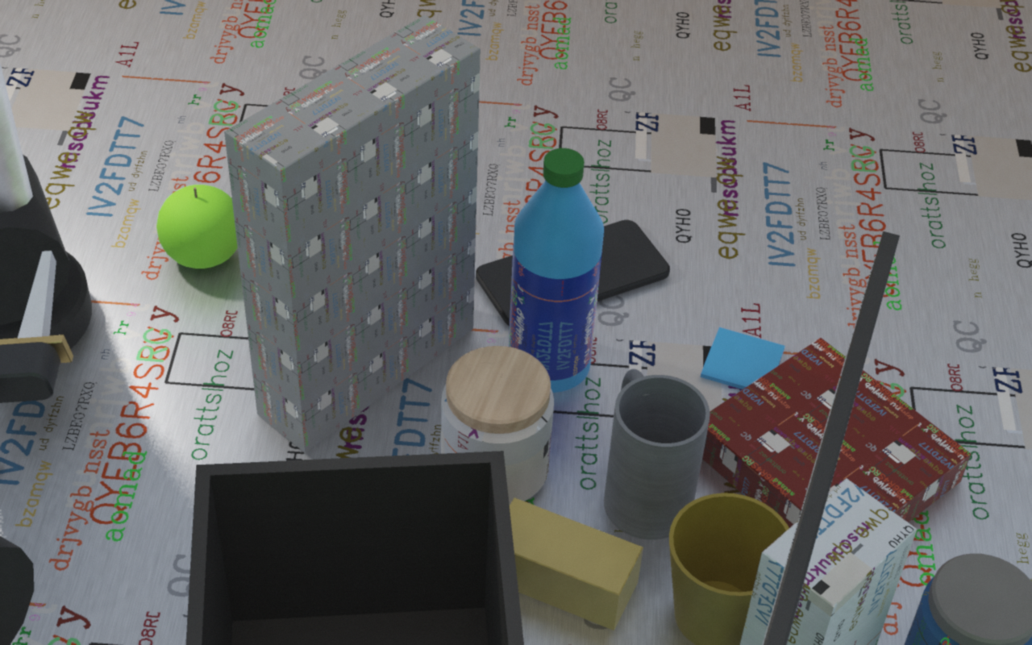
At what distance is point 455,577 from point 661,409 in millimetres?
204

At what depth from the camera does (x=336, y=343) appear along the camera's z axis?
125.9 cm

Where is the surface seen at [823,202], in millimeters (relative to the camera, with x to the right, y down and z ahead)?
(283, -110, 1536)

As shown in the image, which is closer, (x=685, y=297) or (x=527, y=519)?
(x=527, y=519)

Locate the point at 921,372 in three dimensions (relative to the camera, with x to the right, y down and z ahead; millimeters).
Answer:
(339, 42, 1393)

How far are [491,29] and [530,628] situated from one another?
2.361 ft

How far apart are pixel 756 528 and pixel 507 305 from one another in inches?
13.02

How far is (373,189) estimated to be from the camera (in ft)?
3.90

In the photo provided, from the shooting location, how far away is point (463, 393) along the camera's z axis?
1.22 m

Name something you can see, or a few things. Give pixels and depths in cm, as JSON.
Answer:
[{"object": "box", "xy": [790, 427], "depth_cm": 129.8}]

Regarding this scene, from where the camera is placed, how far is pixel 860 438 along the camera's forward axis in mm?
1293

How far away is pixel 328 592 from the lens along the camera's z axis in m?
1.18

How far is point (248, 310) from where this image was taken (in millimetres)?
1245

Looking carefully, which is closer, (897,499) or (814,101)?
(897,499)

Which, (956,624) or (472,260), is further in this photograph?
(472,260)

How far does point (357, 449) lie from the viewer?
1314mm

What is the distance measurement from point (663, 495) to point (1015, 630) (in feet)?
0.87

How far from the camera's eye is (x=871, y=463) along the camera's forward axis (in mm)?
1276
